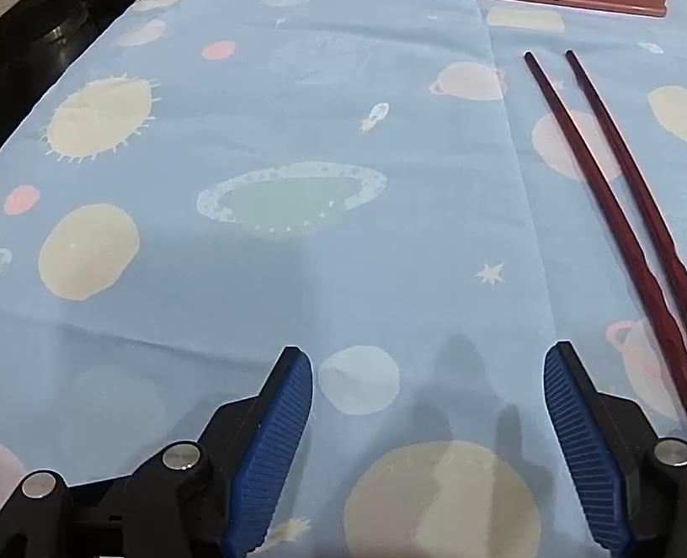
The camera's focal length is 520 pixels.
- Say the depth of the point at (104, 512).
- around 7.7 cm
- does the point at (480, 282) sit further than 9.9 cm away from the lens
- yep
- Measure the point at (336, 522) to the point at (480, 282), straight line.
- around 9.3 cm
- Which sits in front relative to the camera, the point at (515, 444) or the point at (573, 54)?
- the point at (515, 444)
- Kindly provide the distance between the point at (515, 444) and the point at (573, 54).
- around 22.0 cm
